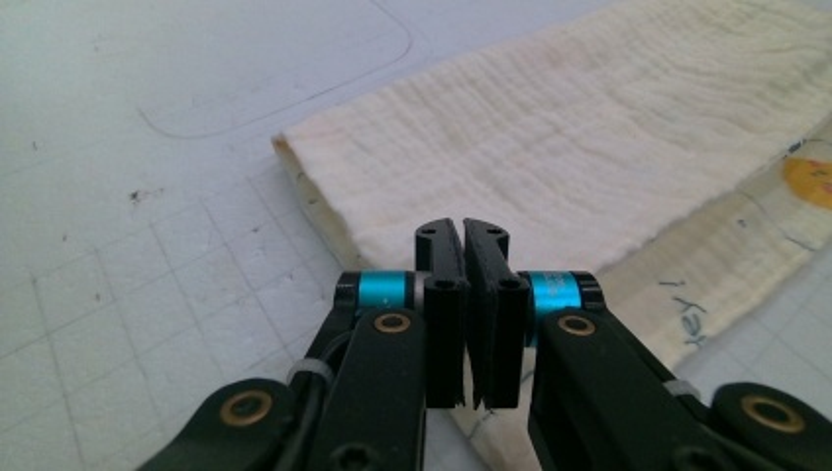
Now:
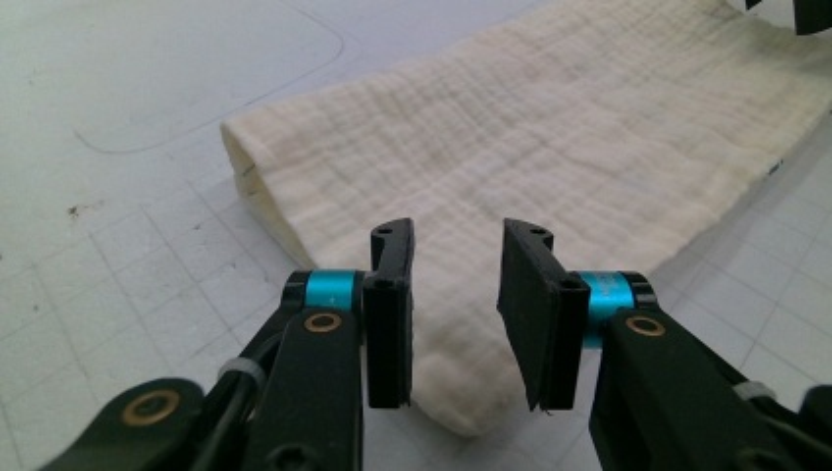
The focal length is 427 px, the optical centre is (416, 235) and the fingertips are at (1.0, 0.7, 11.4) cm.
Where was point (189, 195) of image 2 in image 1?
[248, 192]
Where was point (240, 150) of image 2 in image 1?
[293, 159]
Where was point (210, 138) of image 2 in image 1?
[271, 132]
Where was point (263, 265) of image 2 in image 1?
[319, 280]
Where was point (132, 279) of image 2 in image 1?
[189, 278]
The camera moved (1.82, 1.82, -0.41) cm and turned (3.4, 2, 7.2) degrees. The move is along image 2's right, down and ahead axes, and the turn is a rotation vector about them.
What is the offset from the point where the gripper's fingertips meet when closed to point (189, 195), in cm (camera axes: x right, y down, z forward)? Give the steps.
Match in image 1: (248, 192)
Lens distortion: small
Corrected for the turn = (248, 192) rotated by (-3.4, -2, -7.2) degrees = (229, 240)
Shift in y = 240 - 195 = 45 px
Pixels from centre = 240 - 235 = 5 px
Depth = (focal length * move down - pixels from centre * move ahead) / shift = (427 * 1.82 - 5 * (-0.41)) / 45 = (777.14 - (-2.05)) / 45 = 779.19 / 45 = 17.3 cm
Right of the camera = (x - centre x) * depth / focal length = (189 - 416) * 17.3 / 427 = -9.2 cm
Down from the camera = (y - centre y) * depth / focal length = (195 - 235) * 17.3 / 427 = -1.6 cm
Offset = (right, down, depth) - fingertips = (-9.2, -1.6, 17.3) - (1.0, 0.7, 11.4) = (-10.2, -2.3, 5.9) cm
Between the fingers? no
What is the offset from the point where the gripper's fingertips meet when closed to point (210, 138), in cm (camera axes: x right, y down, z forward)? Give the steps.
Match in image 1: (271, 132)
Lens distortion: small
Corrected for the turn = (271, 132) rotated by (-3.4, -2, -7.2) degrees = (246, 177)
Shift in y = 177 - 138 = 39 px
Pixels from centre = 177 - 235 = -58 px
Depth = (focal length * move down - pixels from centre * move ahead) / shift = (427 * 1.82 - (-58) * (-0.41)) / 39 = (777.14 - 23.78) / 39 = 753.36 / 39 = 19.3 cm
Right of the camera = (x - centre x) * depth / focal length = (210 - 416) * 19.3 / 427 = -9.3 cm
Down from the camera = (y - centre y) * depth / focal length = (138 - 235) * 19.3 / 427 = -4.4 cm
Offset = (right, down, depth) - fingertips = (-9.3, -4.4, 19.3) - (1.0, 0.7, 11.4) = (-10.3, -5.1, 7.9) cm
Between the fingers? no
